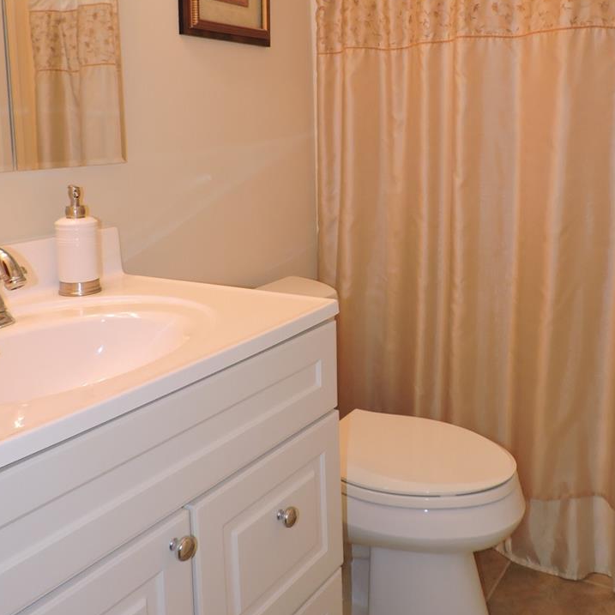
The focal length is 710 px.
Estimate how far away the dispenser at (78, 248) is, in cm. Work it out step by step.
Endpoints: (74, 185), (80, 296)
Actual span ≈ 20.5 cm
Span in pixels = sqrt((80 - 74)^2 + (296 - 185)^2) = 111 px
Distance = focal length * actual span / span in pixels = 710 * 20.5 / 111 = 131.1 cm
